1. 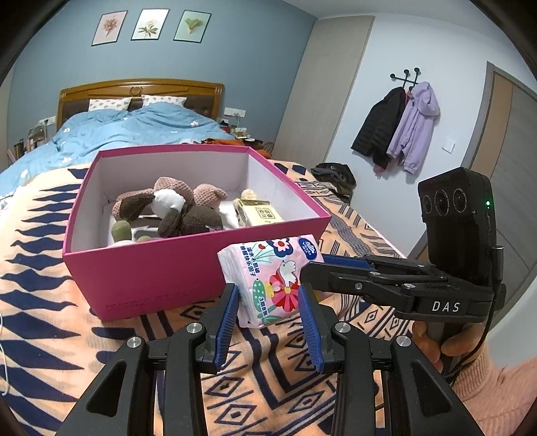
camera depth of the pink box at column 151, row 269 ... 15.2 cm.
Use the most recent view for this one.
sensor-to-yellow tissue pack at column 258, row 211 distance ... 27.3 cm.
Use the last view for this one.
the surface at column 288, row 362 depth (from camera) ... 19.8 cm.
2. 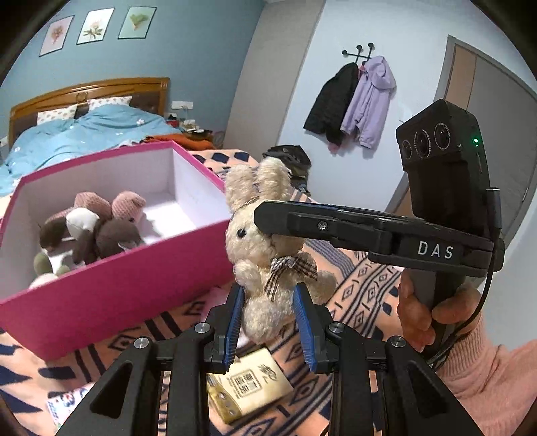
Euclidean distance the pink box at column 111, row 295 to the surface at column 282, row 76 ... 209.6 cm.
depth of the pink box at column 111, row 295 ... 12.7 cm.
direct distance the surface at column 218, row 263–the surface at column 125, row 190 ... 23.8 cm.
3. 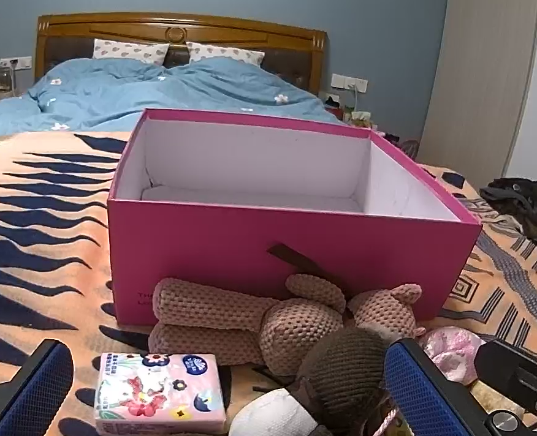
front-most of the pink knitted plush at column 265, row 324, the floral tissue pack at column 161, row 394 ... The floral tissue pack.
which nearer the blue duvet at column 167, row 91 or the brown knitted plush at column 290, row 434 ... The brown knitted plush.
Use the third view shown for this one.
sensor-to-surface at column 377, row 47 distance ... 220.7 cm.
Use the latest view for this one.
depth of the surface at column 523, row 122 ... 157.9 cm.
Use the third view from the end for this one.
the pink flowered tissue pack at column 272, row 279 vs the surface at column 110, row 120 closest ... The pink flowered tissue pack at column 272, row 279.
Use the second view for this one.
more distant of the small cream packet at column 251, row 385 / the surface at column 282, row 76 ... The surface at column 282, row 76.
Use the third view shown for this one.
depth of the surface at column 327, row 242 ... 25.6 cm.
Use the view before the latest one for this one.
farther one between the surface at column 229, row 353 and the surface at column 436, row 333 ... The surface at column 436, row 333.
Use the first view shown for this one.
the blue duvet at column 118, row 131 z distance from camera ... 86.2 cm.
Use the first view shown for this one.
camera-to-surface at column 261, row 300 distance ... 11.4 cm.
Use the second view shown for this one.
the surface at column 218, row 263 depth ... 21.7 cm.
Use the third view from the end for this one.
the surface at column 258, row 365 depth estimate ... 18.6 cm.
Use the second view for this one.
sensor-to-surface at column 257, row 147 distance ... 199.3 cm.
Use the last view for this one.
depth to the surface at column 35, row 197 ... 40.0 cm.
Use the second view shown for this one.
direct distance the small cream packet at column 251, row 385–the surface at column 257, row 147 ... 212.9 cm.
